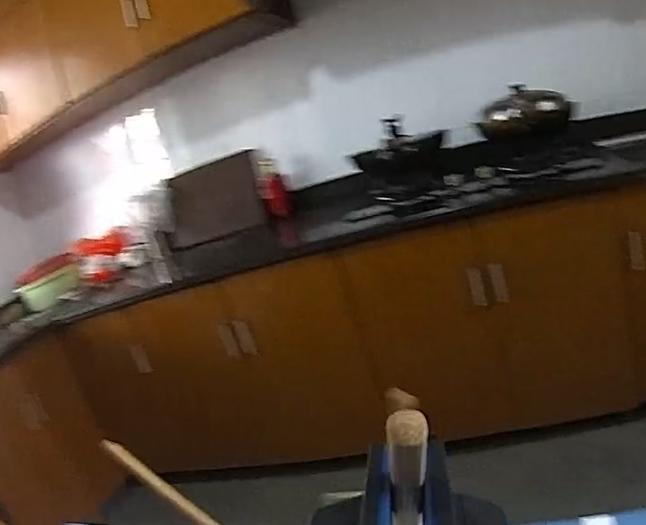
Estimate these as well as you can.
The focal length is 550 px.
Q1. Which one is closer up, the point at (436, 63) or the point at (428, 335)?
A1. the point at (428, 335)

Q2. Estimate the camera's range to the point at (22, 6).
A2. 1.78 metres

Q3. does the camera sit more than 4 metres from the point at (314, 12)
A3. no

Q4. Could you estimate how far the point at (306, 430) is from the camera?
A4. 1.70 metres

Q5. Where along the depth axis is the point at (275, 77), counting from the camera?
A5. 1.98 metres

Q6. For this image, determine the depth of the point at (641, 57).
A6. 1.58 metres

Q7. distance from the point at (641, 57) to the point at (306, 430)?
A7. 1.71 metres

